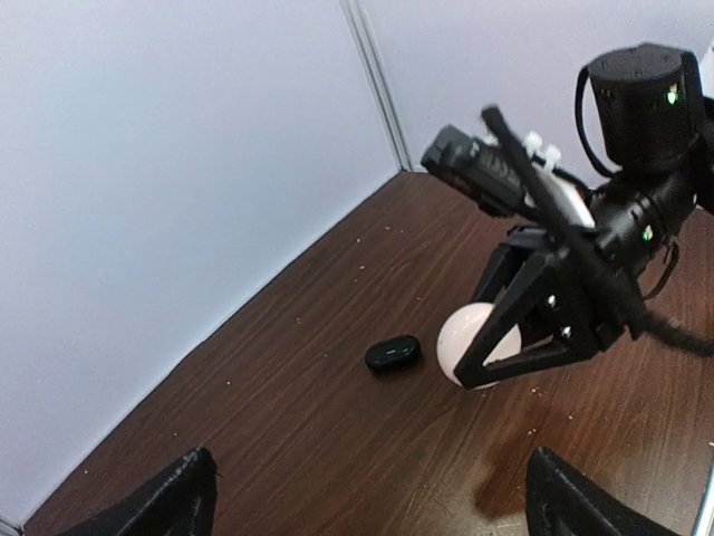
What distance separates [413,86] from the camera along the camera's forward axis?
0.763 m

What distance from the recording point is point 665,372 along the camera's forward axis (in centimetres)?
29.7

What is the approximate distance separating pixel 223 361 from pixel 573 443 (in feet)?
1.616

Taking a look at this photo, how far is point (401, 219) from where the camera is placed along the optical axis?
2.299ft

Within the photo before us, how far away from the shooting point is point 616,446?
270 millimetres

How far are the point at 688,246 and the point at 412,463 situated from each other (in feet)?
1.568

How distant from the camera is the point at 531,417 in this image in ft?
1.081

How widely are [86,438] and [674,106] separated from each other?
822 millimetres

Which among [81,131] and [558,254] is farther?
[81,131]

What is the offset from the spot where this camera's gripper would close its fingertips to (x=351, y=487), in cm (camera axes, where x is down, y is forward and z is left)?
(15.4, 24.3, 1.6)

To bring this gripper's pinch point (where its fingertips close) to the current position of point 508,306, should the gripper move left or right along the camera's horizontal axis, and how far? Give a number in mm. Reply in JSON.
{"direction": "right", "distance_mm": 70}

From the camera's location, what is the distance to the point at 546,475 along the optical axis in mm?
79

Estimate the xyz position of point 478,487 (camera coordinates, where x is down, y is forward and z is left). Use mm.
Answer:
(188, 296, -101)

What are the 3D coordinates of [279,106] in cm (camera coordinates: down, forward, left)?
(-33.0, 65.4, 16.6)

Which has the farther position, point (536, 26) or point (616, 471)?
point (536, 26)

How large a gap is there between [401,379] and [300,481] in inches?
6.41

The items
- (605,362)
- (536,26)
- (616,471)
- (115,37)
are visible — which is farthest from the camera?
(536,26)

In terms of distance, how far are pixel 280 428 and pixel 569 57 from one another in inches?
28.34

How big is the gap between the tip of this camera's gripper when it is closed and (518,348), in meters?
0.132

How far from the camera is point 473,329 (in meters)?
0.193

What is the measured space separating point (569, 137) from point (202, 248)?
696 mm

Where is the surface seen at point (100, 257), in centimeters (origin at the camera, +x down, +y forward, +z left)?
(-3.4, 48.3, 41.2)

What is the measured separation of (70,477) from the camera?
0.439 m

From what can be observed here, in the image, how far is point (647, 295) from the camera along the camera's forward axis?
371 millimetres

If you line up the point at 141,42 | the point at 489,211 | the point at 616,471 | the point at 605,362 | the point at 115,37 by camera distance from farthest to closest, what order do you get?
the point at 141,42 > the point at 115,37 > the point at 605,362 > the point at 616,471 > the point at 489,211

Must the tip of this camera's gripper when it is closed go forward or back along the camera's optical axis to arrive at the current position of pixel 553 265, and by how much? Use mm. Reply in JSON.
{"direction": "forward", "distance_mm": 74}
